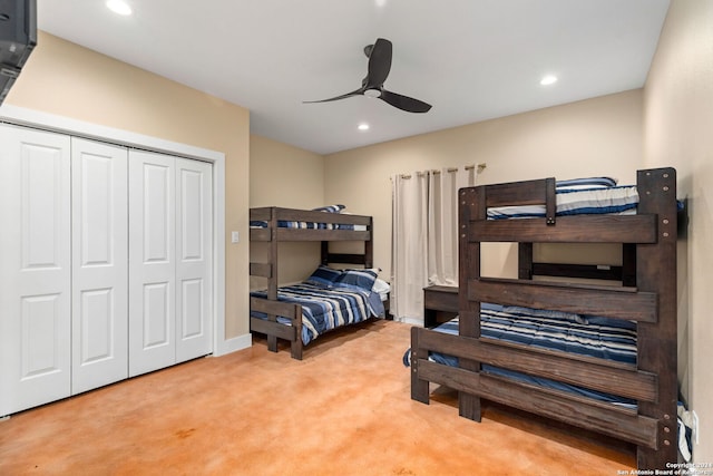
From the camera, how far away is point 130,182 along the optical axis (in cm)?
265

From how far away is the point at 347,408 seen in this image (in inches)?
86.1

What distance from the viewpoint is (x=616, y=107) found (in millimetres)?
3055

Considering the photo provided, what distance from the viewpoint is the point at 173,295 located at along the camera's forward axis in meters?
2.93

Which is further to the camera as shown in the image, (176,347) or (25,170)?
(176,347)

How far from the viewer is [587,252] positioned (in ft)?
10.4

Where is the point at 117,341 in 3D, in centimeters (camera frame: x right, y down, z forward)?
(-186, 81, 258)

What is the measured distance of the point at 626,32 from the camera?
2168 mm

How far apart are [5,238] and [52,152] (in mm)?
635

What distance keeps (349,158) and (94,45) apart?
3.21 m

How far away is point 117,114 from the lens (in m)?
2.54

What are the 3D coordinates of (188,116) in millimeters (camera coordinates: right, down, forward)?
(-1513, -1095, 2979)

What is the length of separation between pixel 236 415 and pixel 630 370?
220 centimetres

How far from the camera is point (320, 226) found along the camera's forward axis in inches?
156

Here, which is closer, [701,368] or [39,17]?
[701,368]

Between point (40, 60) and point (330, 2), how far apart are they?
77.0 inches

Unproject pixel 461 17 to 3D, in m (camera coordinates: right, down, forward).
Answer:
(0.65, -1.35, 2.02)

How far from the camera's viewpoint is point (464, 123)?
389 centimetres

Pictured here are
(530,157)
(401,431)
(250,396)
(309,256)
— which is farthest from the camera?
(309,256)

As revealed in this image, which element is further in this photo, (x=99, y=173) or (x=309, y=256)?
(x=309, y=256)

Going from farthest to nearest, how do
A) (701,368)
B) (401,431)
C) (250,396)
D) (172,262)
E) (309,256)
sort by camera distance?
1. (309,256)
2. (172,262)
3. (250,396)
4. (401,431)
5. (701,368)

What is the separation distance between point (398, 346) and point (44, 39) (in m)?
3.71

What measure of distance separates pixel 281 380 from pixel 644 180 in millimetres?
2644
